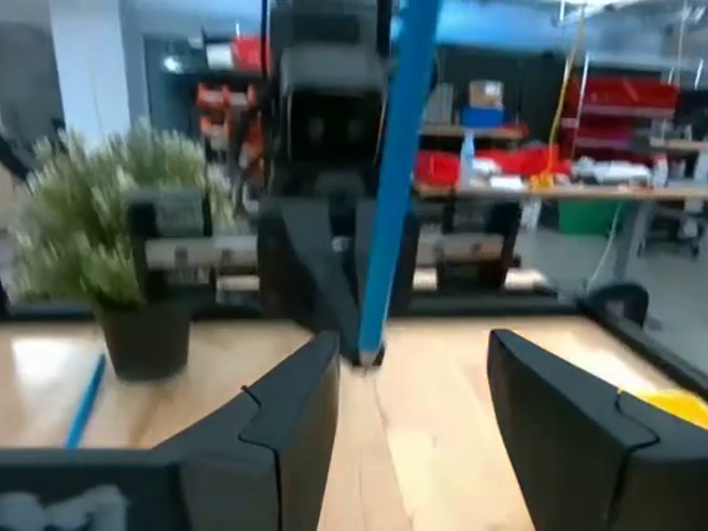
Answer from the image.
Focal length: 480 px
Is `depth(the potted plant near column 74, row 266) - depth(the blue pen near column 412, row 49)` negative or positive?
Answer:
Positive
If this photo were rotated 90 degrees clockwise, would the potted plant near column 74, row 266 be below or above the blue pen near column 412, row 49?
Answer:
Above
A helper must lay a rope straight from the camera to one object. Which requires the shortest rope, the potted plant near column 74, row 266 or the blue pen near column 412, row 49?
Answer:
The blue pen
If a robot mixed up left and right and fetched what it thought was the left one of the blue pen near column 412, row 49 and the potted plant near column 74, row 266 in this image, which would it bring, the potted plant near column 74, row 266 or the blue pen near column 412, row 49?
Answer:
The blue pen
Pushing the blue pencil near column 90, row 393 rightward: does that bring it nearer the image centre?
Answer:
Yes
